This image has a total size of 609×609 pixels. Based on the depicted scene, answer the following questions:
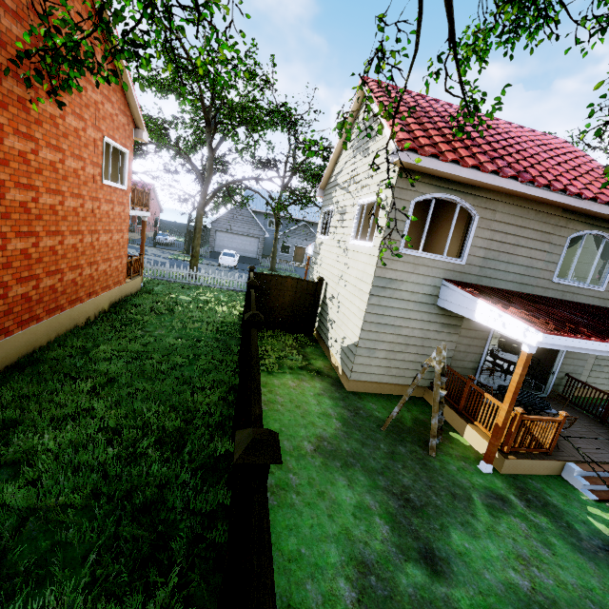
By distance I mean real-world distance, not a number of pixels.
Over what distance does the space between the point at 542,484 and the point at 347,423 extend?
4.11 metres

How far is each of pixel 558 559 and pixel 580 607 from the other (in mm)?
675

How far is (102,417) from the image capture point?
5832mm

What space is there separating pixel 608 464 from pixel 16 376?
1292 centimetres

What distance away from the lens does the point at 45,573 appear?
3291 mm

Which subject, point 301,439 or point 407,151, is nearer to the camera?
point 301,439

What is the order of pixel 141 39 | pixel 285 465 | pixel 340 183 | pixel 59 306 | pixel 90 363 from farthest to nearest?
1. pixel 340 183
2. pixel 59 306
3. pixel 90 363
4. pixel 141 39
5. pixel 285 465

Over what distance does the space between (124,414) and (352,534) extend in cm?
462

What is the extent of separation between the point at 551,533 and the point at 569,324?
3861 mm

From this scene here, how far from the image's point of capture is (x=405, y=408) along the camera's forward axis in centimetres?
835

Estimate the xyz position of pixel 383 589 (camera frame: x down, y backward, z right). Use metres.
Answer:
(3.54, -3.78, 0.99)

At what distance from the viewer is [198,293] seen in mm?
16578

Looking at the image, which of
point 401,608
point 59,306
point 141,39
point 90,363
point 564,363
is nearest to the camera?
point 401,608

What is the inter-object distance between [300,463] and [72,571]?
11.0 ft

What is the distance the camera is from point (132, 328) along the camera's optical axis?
10.1 m

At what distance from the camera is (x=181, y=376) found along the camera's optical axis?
7.76 m

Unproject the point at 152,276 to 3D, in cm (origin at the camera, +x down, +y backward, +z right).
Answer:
(-166, -1795, -895)

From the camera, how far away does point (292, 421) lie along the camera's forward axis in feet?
22.4

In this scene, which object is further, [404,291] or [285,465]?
[404,291]

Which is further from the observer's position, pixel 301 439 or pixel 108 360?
pixel 108 360

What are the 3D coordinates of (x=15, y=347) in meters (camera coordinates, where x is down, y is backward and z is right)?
(0.97, -6.85, -6.49)

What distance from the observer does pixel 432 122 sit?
8.54 meters

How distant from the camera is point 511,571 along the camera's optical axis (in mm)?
4324
